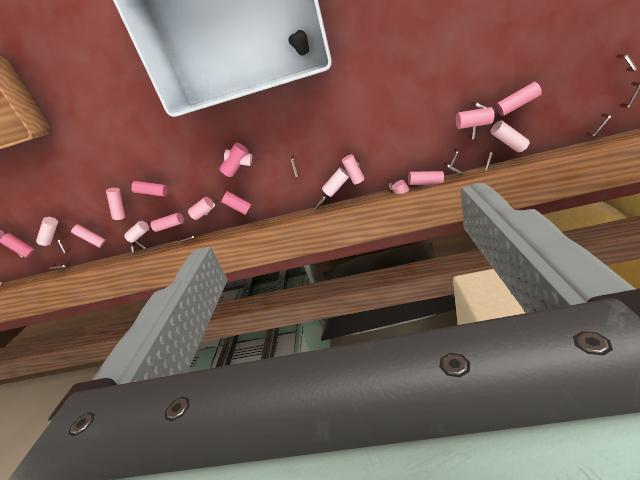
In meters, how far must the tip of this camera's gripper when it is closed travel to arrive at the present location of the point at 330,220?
0.40

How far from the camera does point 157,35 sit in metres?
0.45

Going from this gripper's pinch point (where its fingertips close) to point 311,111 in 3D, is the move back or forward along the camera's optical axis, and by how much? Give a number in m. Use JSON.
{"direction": "forward", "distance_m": 0.355}

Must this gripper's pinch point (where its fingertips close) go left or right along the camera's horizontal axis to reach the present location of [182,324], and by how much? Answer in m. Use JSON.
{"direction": "left", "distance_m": 0.056}

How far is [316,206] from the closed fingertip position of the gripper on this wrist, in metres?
0.41

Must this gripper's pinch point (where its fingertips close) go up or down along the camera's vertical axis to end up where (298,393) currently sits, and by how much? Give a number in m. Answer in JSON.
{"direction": "down", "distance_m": 0.028}

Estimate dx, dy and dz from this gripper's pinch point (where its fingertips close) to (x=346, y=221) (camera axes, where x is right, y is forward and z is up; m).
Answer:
(0.036, 0.395, 0.029)

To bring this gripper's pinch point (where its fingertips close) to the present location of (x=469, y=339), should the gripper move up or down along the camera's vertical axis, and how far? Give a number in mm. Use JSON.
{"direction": "down", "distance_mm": 19}

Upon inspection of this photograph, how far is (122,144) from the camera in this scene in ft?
1.77

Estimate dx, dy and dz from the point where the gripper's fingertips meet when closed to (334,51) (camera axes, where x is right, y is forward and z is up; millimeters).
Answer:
(14, 315, 258)

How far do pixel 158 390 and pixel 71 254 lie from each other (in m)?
0.73

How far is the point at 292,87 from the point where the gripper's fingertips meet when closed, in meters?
0.41

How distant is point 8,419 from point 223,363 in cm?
162.2

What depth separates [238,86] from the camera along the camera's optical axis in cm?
49.0

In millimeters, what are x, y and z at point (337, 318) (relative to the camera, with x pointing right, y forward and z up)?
(60, 1158, -267)

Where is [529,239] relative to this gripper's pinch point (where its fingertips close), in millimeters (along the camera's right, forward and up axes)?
(54, -55, -1)

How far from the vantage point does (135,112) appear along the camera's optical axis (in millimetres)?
515

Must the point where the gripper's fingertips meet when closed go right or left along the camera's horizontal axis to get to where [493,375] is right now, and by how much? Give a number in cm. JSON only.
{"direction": "right", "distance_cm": 2.0}

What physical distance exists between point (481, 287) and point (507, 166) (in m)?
0.19

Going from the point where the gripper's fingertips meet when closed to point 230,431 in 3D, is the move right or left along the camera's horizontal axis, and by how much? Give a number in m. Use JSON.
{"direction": "left", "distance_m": 0.021}
